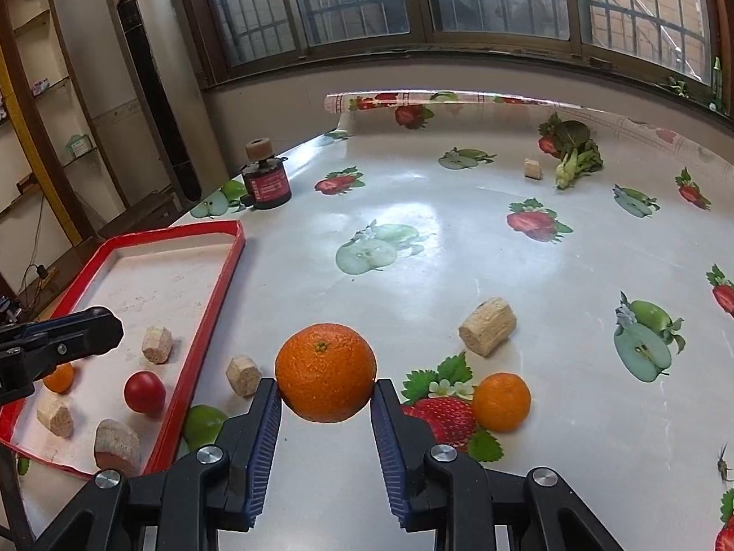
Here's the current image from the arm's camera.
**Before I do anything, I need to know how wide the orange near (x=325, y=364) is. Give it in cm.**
3.4 cm

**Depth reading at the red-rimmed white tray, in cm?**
36.6 cm

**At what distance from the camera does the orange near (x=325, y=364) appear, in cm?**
11.0 cm

